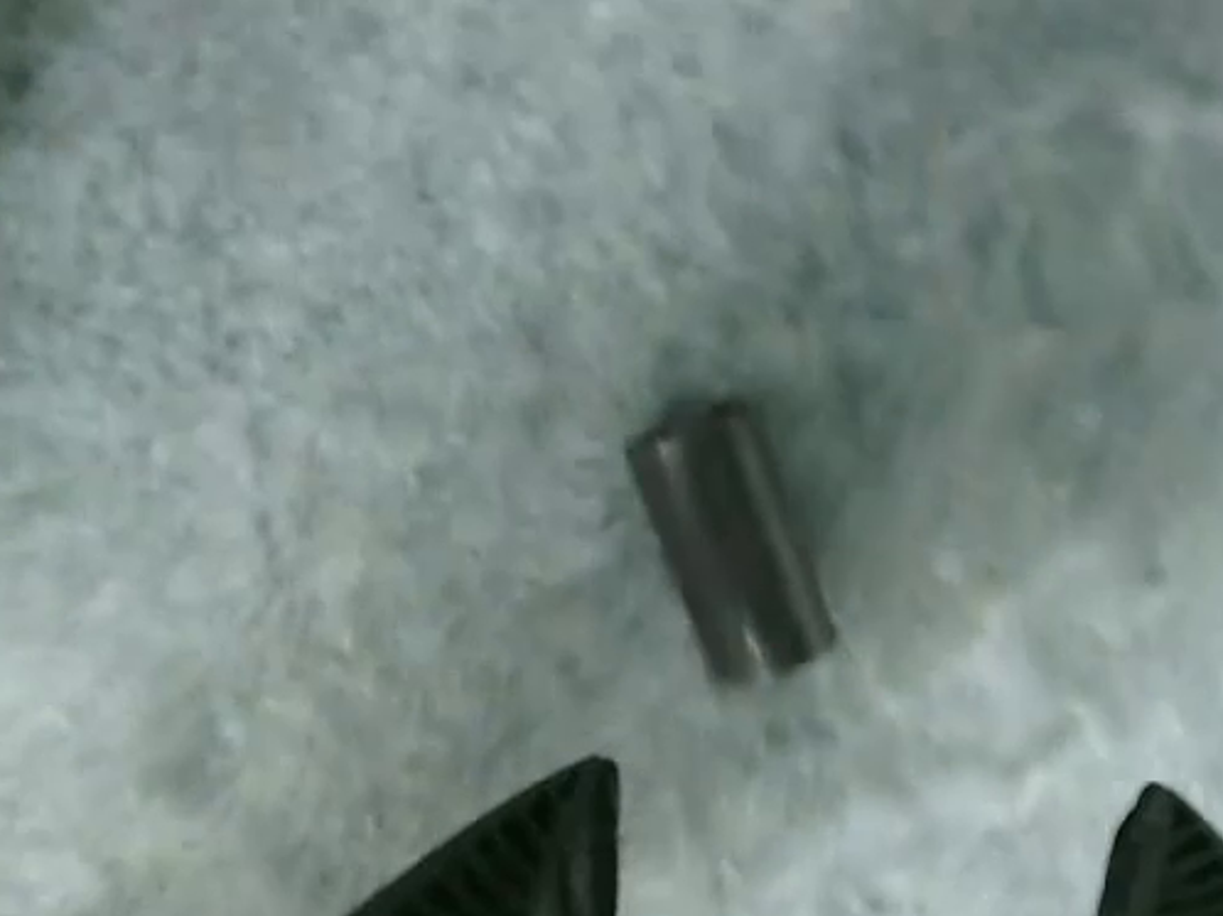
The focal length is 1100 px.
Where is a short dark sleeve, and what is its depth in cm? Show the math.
Location: (735, 539)
Endpoints: (680, 406), (781, 670)
Apparent span = sqrt((781 - 680)^2 + (670 - 406)^2) = 283 px
Actual span ≈ 3.8 cm
Depth = focal length * actual span / apparent span = 1100 * 3.8 / 283 = 14.8 cm
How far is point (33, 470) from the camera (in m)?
0.142
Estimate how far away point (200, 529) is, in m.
0.146
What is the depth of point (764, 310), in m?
0.151
